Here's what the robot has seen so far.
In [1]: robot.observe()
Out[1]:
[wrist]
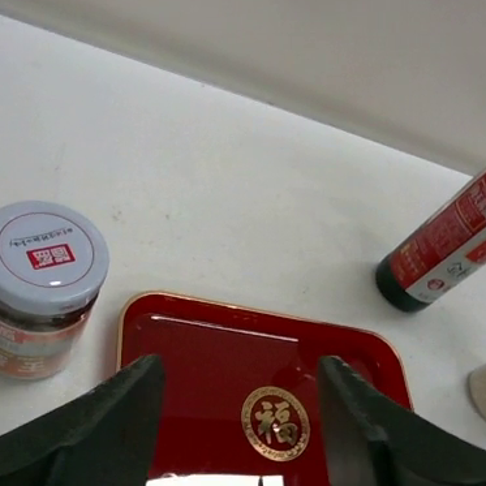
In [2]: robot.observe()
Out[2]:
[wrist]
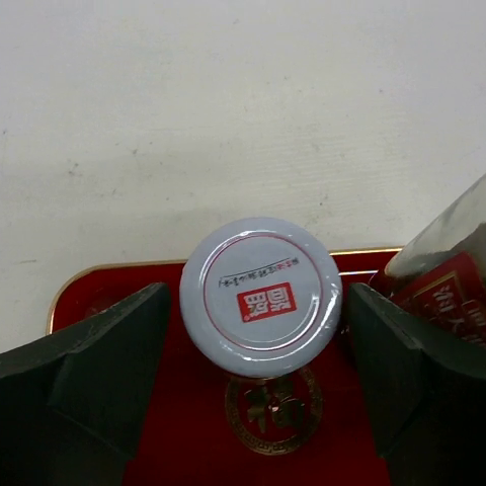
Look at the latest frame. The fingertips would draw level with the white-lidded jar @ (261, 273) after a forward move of 0.6 centimeters.
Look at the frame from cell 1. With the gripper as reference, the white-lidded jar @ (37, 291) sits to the left.
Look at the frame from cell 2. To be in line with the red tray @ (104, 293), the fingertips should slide 9.3 centimeters left.
